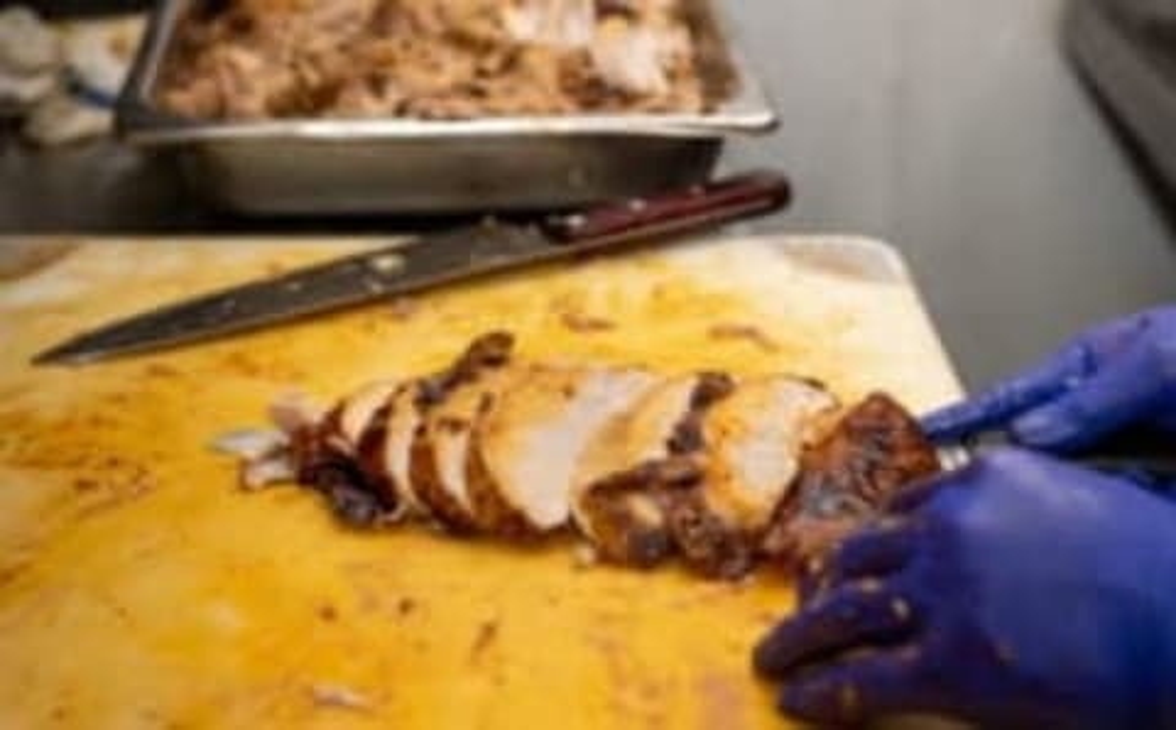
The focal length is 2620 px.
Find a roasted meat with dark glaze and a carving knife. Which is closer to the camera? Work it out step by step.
Roasted meat with dark glaze: pixel (851, 478), depth ≈ 103.6 cm
Carving knife: pixel (425, 268), depth ≈ 121.7 cm
Depths: 103.6 < 121.7
Answer: roasted meat with dark glaze
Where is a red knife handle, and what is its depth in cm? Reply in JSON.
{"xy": [674, 211], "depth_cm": 124.9}
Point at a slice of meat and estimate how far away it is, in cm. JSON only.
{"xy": [746, 471], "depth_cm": 104.4}
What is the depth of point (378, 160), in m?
1.270
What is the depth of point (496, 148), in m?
1.268
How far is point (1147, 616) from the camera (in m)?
0.906
